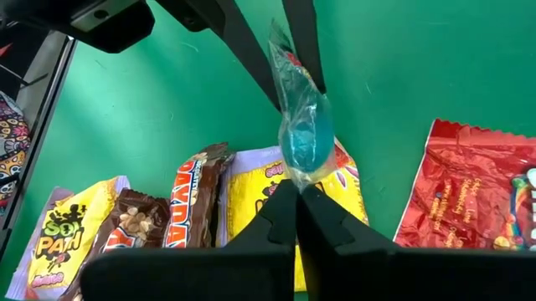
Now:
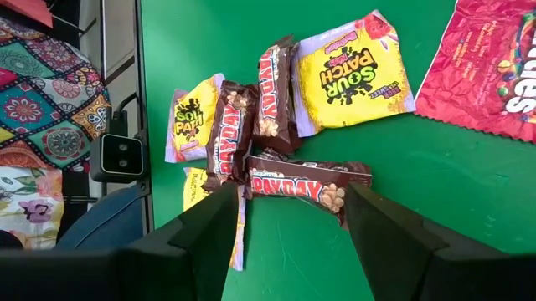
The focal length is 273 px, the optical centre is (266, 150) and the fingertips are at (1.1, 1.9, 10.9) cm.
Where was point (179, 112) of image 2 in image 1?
[51, 222]
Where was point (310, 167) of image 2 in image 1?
out of view
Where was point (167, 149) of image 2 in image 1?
[16, 277]
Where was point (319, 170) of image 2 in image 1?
out of view
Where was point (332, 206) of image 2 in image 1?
out of view
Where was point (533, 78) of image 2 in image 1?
out of view
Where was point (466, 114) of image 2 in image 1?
out of view
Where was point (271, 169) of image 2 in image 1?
out of view
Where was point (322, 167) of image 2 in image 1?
out of view
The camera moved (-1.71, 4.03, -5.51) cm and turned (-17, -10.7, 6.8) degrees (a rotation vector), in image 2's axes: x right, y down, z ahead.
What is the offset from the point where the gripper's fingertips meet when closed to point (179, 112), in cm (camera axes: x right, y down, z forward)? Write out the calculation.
Same point in image 1: (51, 222)
Lens distortion: small
Corrected for the turn = (51, 222) rotated by (17, 10.7, -6.8) degrees = (134, 154)
Disparity in x = 134 - 179 = -45 px
Pixels from centre = 134 - 266 = -132 px
Depth = (focal length * move right - pixels from centre * move ahead) / disparity = (273 * (-1.71) - (-132) * (-5.51)) / (-45) = (-466.83 - 727.32) / (-45) = -1194.15 / (-45) = 26.5 cm
Right of the camera = (x - centre x) * depth / focal length = (179 - 266) * 26.5 / 273 = -8.4 cm
Down from the camera = (y - centre y) * depth / focal length = (112 - 150) * 26.5 / 273 = -3.7 cm
Offset = (right, down, depth) - fingertips = (-8.4, -3.7, 26.5) - (1.1, 1.9, 10.9) = (-9.5, -5.6, 15.6) cm
Between the fingers? no
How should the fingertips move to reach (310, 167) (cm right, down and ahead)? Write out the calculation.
Same point in image 1: out of view, so can't triangulate
Depth: about 17.1 cm
Right of the camera = (x - centre x) * depth / focal length = (310 - 266) * 17.1 / 273 = 2.8 cm
Down from the camera = (y - centre y) * depth / focal length = (167 - 150) * 17.1 / 273 = 1.1 cm
Offset = (right, down, depth) - fingertips = (2.8, 1.1, 17.1) - (1.1, 1.9, 10.9) = (1.7, -0.8, 6.2) cm
Between the fingers? no
